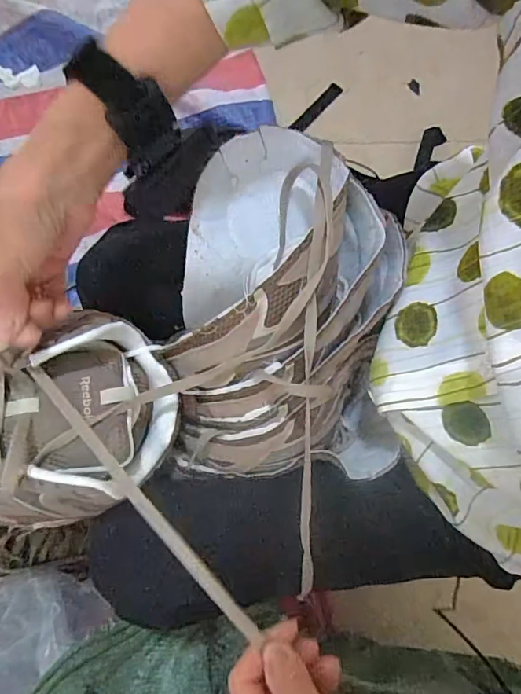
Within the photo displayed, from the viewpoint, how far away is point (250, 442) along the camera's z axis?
363mm

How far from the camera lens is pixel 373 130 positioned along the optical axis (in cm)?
87.4

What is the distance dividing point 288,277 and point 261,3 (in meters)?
0.151

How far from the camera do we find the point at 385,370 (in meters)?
0.351

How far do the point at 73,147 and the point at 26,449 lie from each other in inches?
7.52

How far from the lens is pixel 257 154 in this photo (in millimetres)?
352

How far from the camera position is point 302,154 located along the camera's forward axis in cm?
34.6

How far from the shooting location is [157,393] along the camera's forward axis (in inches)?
13.62

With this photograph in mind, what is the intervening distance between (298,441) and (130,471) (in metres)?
0.129

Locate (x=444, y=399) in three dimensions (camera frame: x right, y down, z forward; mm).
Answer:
(126, 36, 330)

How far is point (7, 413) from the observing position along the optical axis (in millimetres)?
318

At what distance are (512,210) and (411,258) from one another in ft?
0.338

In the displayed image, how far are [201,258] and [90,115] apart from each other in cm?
12.6

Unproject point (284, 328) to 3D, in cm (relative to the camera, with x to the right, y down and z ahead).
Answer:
(1.6, -1.3, 33.1)

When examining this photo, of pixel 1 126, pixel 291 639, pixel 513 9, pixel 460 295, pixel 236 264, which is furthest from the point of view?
pixel 1 126

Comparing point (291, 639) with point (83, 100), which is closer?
point (83, 100)

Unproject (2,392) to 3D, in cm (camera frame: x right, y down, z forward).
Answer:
(-17.1, 3.0, 32.0)

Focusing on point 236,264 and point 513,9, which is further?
point 236,264

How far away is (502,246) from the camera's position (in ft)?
0.880

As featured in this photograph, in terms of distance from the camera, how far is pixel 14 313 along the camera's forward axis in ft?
0.952

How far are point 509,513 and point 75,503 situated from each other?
30.2cm

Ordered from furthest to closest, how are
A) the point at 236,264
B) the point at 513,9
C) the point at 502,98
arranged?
the point at 236,264 → the point at 502,98 → the point at 513,9
